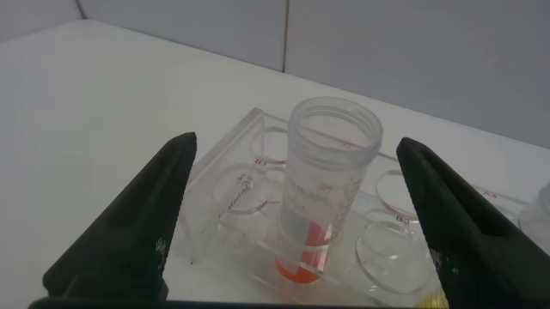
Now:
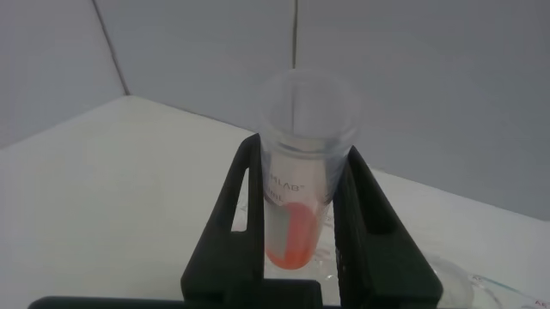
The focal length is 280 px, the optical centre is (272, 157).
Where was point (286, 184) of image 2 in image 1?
moved
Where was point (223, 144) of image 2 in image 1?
[162, 70]
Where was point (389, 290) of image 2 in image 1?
on the gripper
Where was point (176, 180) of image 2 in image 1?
[92, 112]
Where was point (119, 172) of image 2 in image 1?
[12, 103]
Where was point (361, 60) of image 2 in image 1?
out of view
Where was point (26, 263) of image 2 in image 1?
out of view
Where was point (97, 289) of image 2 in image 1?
out of view
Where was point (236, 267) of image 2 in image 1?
on the gripper
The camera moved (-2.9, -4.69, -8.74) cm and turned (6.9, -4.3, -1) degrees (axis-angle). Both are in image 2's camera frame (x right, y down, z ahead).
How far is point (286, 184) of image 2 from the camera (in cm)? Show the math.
In image 1: it moved, so can't triangulate
Depth by eye ≈ 10.0 cm
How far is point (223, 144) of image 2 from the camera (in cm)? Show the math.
In image 1: (162, 70)
Lens distortion: small
With the camera's turn undone = (162, 70) rotated by (-6.9, 4.3, 1) degrees = (190, 106)
Disparity in y = 106 - 144 = -38 px
Pixels from centre = 106 - 157 = -51 px
Depth = (focal length × move down - pixels from centre × move ahead) / disparity = (280 × (-4.69) - (-51) × (-8.74)) / (-38) = (-1313.2 - 445.74) / (-38) = -1758.94 / (-38) = 46.3 cm
